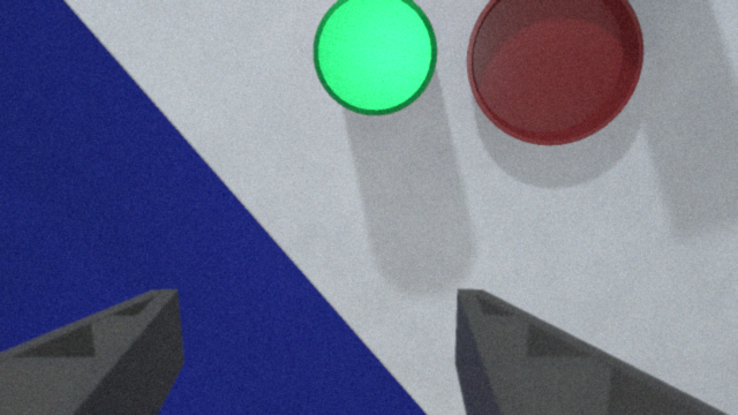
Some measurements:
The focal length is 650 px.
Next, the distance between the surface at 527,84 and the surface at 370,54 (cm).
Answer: 15.6 centimetres.
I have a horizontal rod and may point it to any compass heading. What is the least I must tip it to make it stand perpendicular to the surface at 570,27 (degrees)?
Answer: 90 degrees.
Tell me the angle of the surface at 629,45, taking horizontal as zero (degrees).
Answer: 80 degrees.
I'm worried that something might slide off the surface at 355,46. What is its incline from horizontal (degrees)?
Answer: 0 degrees.
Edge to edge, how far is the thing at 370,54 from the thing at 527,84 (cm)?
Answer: 2.4 centimetres.
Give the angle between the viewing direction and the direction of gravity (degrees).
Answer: 14 degrees.
